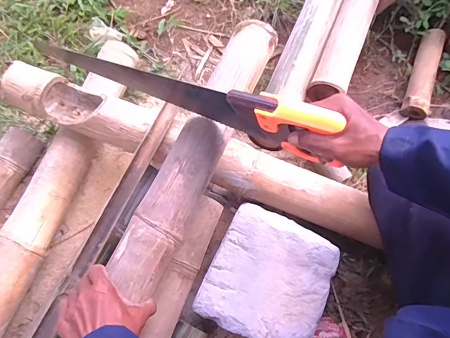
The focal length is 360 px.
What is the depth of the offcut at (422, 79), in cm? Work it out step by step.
Edge pixels: (438, 28), (411, 119)
Actual size ≈ 22.0 cm
Size in pixels = √((438 - 411)² + (119 - 28)²) = 95 px
Distance = focal length × actual size / size in pixels = 360 × 22.0 / 95 = 83.4 cm
